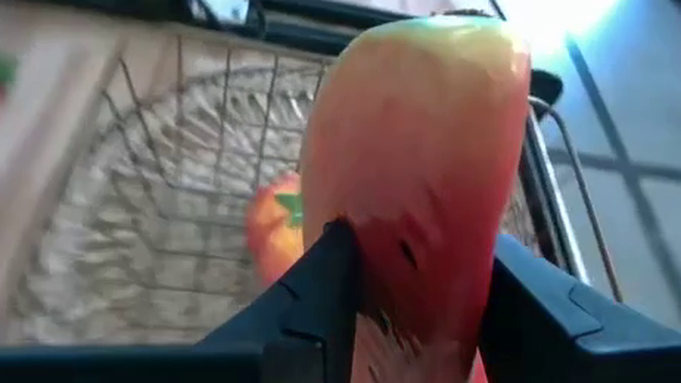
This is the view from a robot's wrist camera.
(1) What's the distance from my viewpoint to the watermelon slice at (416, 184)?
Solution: 8.0 centimetres
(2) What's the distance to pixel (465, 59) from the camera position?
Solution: 7.0 centimetres
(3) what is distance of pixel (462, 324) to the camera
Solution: 8.5 centimetres
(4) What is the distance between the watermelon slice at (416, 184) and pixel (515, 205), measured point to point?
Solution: 39.0 centimetres
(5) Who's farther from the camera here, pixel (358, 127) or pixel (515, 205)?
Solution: pixel (515, 205)
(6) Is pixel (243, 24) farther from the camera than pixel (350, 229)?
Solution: yes
